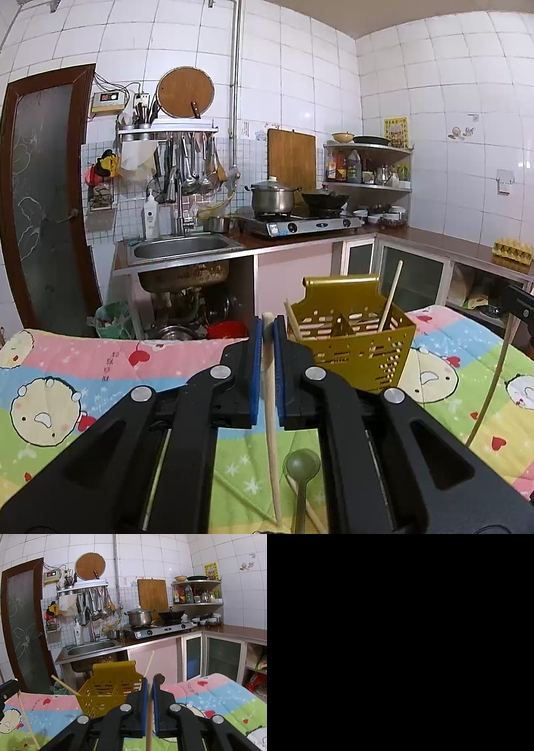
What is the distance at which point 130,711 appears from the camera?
0.246 feet

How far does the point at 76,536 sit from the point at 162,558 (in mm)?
1288

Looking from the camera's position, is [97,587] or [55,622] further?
[97,587]

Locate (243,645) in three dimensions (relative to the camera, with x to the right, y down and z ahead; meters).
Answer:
(1.004, 0.024, 0.982)

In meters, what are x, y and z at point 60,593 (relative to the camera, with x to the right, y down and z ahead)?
(-0.811, -0.530, 1.298)

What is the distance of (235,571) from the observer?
1.300 meters

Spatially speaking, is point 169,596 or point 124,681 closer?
point 124,681

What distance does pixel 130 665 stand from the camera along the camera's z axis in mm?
317

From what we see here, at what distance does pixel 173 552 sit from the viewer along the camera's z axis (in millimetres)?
1816

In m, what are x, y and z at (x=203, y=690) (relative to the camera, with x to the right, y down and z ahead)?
(0.222, 0.156, 0.385)

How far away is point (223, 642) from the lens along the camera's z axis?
1.215 m

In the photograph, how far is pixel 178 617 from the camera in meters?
1.502

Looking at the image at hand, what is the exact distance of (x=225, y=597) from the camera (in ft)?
5.155

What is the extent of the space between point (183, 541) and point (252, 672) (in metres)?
2.328

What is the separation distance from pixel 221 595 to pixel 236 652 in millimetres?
988

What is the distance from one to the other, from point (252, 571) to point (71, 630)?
7.672 ft

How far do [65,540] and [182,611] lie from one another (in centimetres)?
174.4

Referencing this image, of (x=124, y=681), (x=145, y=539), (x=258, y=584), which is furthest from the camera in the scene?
(x=145, y=539)

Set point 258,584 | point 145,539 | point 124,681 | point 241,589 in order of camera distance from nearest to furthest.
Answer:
point 124,681, point 258,584, point 241,589, point 145,539

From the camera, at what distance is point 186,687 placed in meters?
0.428

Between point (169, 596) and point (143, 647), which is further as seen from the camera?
point (169, 596)

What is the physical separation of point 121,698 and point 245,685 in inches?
60.15

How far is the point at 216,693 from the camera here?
1.152 feet
